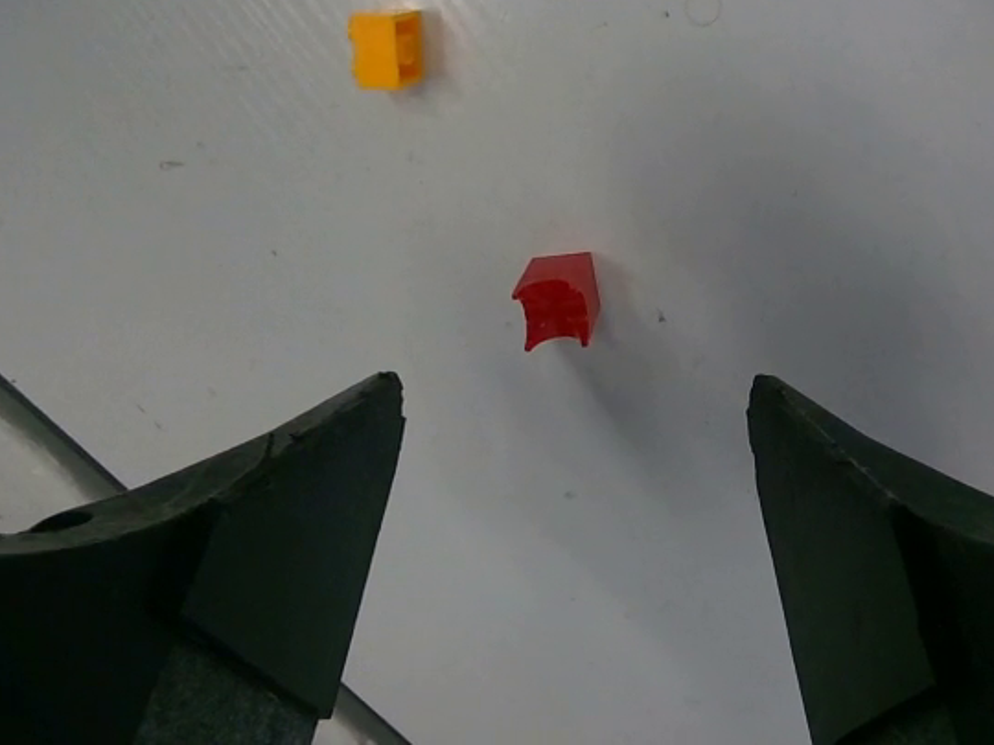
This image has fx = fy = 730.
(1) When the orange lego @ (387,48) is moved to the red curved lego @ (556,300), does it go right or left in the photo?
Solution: Right.
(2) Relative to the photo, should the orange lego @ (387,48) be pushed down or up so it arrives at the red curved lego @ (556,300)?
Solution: Down.
